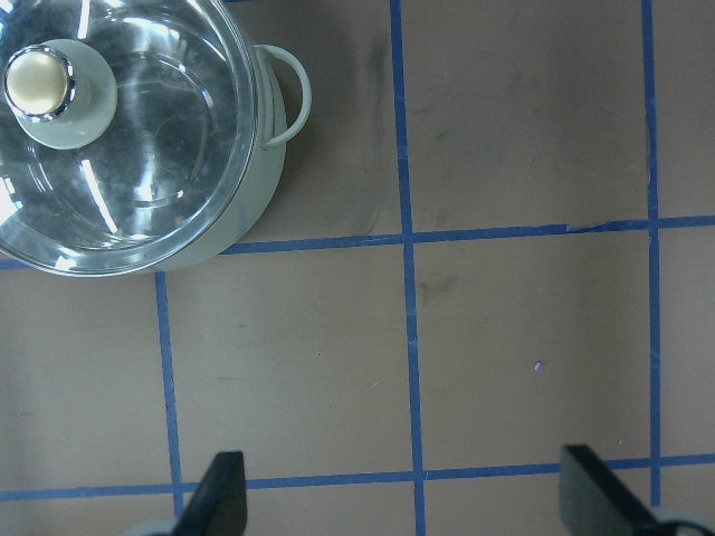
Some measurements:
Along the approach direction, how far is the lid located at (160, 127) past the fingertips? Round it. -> About 9 inches
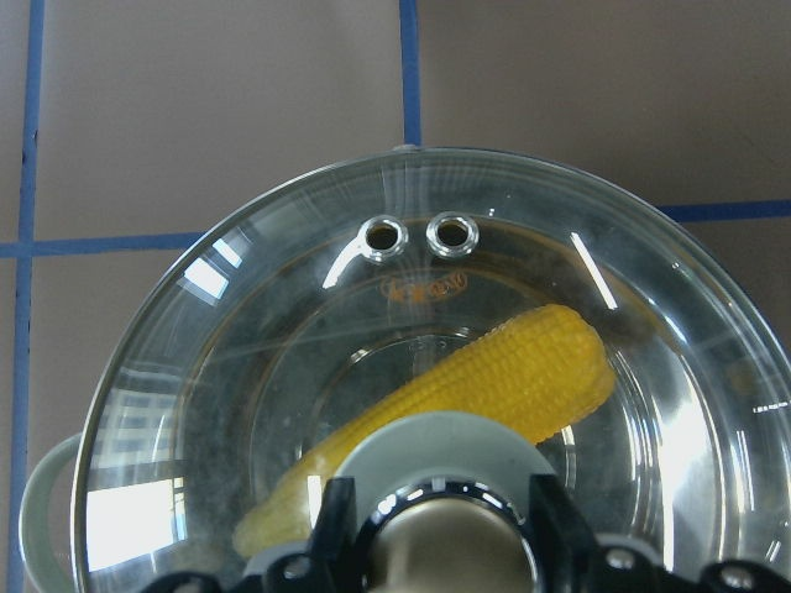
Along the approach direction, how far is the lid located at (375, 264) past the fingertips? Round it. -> About 4 inches
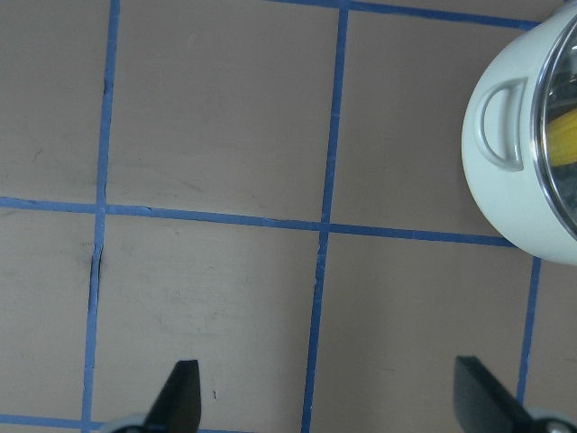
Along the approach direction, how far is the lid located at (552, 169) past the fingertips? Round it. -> About 7 inches
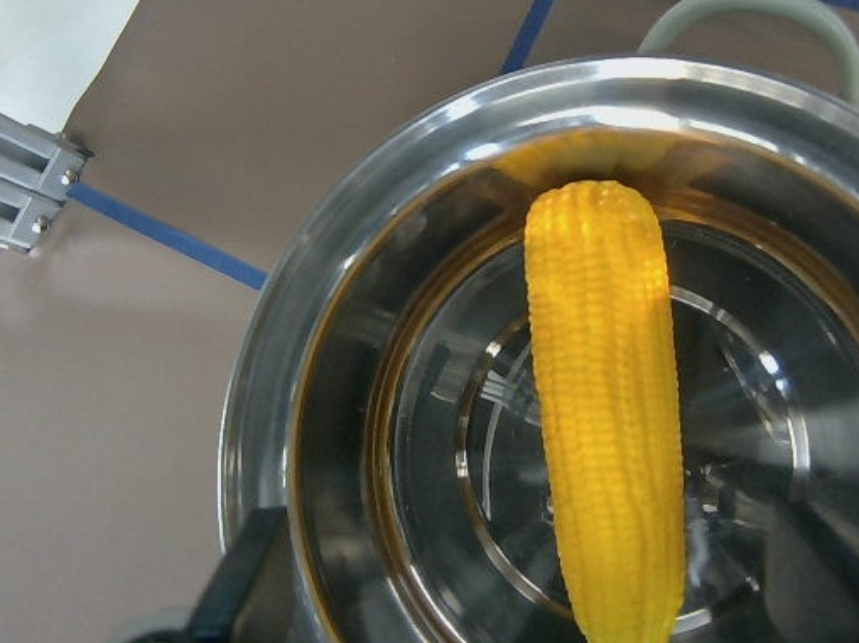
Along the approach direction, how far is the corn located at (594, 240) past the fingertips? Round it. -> About 4 inches
